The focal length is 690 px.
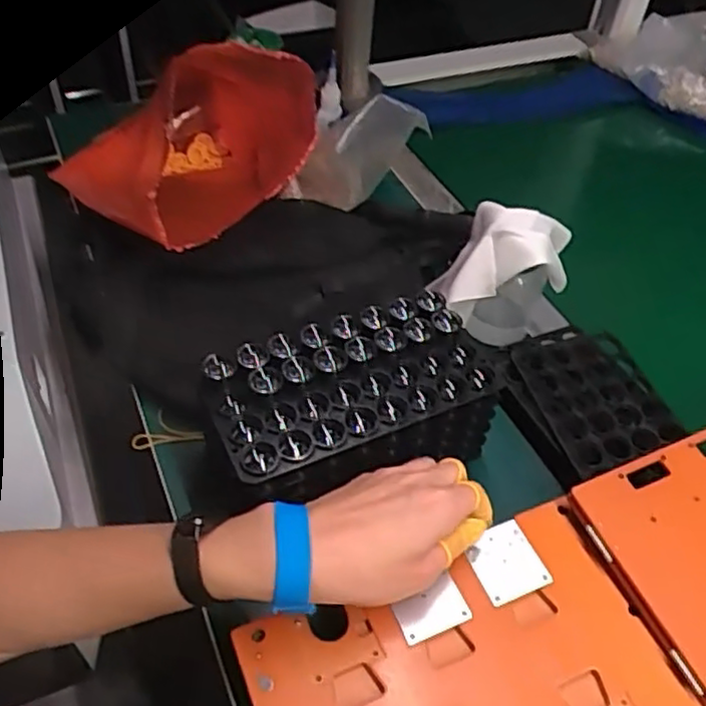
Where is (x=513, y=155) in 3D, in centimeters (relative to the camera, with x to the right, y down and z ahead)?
(21.8, -26.7, 93.9)

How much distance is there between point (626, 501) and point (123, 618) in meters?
0.32

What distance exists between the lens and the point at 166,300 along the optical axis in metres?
0.63

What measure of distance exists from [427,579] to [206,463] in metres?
0.21

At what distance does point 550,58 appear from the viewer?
3.367ft

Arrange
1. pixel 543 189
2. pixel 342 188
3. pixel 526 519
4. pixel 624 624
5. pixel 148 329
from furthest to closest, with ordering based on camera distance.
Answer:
pixel 543 189
pixel 342 188
pixel 148 329
pixel 526 519
pixel 624 624

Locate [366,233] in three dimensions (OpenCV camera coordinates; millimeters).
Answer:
(13, -117, 674)

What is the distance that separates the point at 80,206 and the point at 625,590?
598mm

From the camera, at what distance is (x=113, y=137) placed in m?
0.70

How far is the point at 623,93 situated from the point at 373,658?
815 millimetres

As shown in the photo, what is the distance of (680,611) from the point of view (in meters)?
0.42

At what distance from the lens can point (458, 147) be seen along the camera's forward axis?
880 millimetres

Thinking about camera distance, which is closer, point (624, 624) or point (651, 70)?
point (624, 624)

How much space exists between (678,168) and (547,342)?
0.51 m

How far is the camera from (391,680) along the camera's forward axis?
1.308ft

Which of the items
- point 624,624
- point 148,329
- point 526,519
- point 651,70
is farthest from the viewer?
point 651,70

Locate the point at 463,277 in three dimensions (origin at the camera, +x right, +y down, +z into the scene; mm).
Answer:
(89, -61, 556)

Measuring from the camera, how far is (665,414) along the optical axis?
54.6 centimetres

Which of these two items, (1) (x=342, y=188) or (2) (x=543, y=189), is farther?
(2) (x=543, y=189)

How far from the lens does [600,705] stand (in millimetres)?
395

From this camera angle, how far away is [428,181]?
30.34 inches

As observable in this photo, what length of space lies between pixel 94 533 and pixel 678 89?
0.88m

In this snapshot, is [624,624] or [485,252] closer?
[624,624]
